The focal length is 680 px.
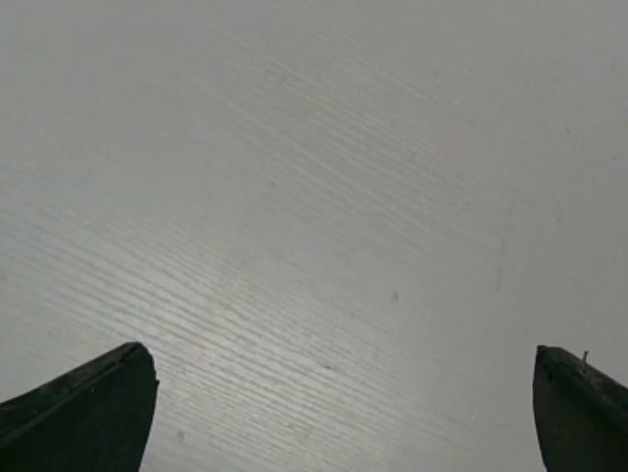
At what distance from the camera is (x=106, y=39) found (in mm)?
337

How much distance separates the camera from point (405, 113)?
0.379 metres

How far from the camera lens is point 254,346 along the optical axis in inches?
12.39

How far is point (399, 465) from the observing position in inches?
12.54

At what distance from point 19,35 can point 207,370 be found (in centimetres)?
17.4

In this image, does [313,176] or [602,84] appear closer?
[313,176]

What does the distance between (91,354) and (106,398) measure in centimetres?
18.0

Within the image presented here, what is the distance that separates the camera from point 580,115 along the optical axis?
42.1cm

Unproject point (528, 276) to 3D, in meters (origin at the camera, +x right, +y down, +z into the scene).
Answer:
(0.120, 0.023, 0.374)

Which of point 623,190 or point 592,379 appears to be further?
point 623,190

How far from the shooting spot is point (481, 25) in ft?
1.363

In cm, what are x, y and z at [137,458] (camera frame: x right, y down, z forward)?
(-3.6, 4.6, 14.0)

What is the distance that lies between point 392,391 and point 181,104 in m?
0.173

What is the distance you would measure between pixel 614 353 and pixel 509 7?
222mm

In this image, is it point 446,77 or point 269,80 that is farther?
point 446,77

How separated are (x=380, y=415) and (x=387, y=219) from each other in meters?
0.101

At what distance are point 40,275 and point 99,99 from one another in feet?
0.285

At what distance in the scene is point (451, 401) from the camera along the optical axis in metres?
0.337

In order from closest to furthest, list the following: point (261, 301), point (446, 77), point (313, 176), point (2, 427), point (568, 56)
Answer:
point (2, 427) < point (261, 301) < point (313, 176) < point (446, 77) < point (568, 56)

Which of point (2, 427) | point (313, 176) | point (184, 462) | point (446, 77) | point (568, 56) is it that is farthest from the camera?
point (568, 56)

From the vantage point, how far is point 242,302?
0.319 metres

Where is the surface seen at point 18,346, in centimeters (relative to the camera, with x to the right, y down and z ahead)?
(-12.1, 4.5, 28.5)

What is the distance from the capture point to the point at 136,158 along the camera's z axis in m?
0.324
